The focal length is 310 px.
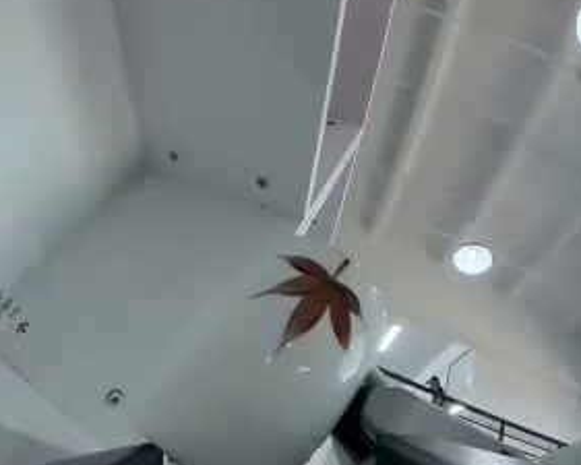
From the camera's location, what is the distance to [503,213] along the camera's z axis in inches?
179.51

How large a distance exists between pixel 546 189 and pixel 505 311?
2427 mm

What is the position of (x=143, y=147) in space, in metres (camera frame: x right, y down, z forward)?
(-0.200, -0.123, 0.410)

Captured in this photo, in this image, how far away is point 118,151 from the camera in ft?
1.244

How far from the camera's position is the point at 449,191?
495.6 cm

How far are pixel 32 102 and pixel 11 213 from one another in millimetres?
114

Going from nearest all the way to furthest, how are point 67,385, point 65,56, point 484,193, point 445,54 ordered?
point 67,385
point 65,56
point 445,54
point 484,193

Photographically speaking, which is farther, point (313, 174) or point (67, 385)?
point (313, 174)

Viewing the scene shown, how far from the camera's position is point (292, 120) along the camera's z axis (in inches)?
12.39

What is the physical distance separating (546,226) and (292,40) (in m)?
5.619

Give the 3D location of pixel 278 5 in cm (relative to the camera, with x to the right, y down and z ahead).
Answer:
(-0.7, -19.6, 24.8)

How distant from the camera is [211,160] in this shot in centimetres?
38.4

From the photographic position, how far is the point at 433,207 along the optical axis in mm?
5235

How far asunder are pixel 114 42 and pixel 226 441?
1.349 feet

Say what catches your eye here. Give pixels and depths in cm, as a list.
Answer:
- shelf board (156, 238): 34.1 cm
- cup (263, 370): 8.7 cm

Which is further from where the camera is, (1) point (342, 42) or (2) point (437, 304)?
(2) point (437, 304)

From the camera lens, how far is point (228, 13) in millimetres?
265

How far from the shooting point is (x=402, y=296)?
5991 millimetres
